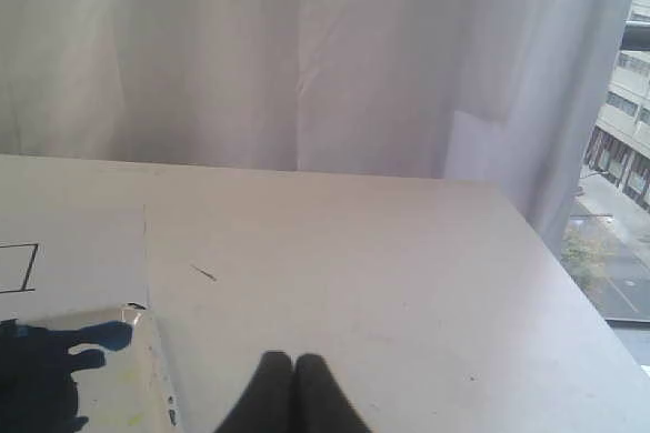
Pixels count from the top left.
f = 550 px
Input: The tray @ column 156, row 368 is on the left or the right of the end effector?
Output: left
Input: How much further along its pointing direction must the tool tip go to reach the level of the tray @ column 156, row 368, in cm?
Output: 23.3
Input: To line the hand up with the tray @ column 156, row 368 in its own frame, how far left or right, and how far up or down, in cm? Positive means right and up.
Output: (-9.4, -14.7)
